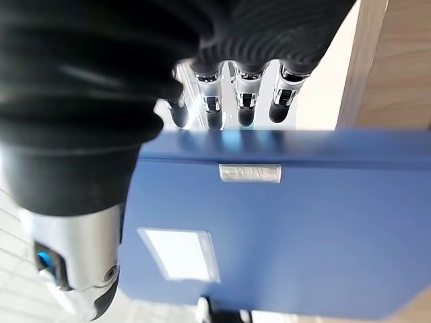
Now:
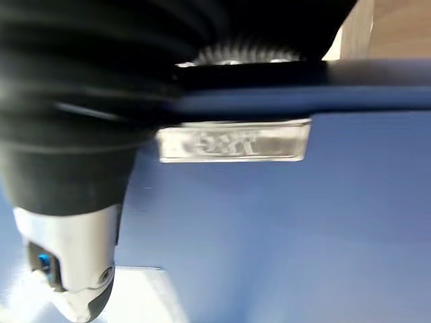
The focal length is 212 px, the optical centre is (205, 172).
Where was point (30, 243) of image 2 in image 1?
moved
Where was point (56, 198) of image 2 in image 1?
on the gripper
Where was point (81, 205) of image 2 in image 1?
on the gripper
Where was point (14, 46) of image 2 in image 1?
on the gripper
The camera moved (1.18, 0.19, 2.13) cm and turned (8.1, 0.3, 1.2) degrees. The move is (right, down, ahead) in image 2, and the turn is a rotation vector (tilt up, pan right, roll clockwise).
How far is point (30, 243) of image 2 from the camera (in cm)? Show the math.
Match in image 1: it moved, so can't triangulate
Estimated depth: about 8.3 cm
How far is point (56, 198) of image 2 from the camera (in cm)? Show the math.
Match in image 1: it moves with the camera, so can't triangulate
Estimated depth: about 7.7 cm
